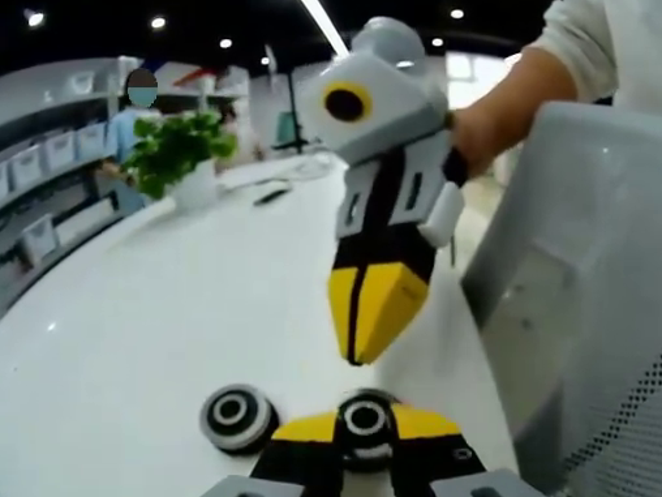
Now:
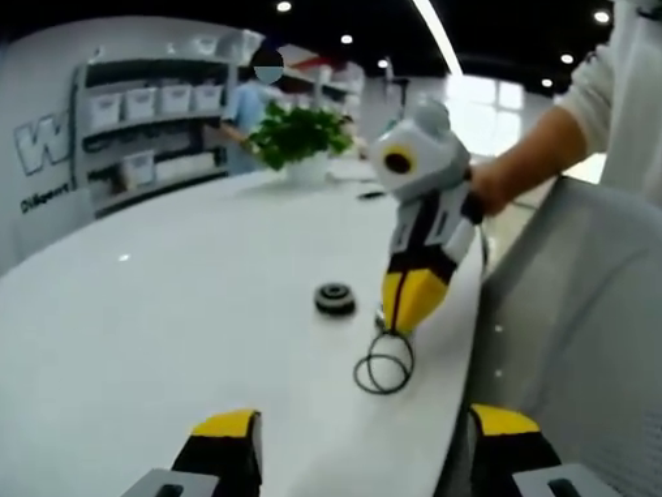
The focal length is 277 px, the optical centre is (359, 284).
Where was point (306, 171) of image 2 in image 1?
[192, 191]
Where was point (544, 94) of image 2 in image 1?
[437, 55]
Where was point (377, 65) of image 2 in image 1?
[260, 63]
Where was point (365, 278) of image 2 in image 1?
[283, 342]
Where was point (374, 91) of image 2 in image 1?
[260, 90]
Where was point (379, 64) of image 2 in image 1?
[262, 62]
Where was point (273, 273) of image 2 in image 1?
[148, 371]
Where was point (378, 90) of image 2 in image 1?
[264, 87]
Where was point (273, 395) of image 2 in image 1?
out of view
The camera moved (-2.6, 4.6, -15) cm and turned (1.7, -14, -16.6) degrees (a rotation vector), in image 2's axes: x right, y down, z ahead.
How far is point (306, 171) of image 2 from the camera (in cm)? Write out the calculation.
Match in image 1: (192, 191)
Lens distortion: too large to triangulate
Depth by eye ≈ 87.1 cm
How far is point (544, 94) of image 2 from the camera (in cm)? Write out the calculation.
Match in image 1: (437, 55)
Lens distortion: too large to triangulate
Depth by eye ≈ 321.1 cm
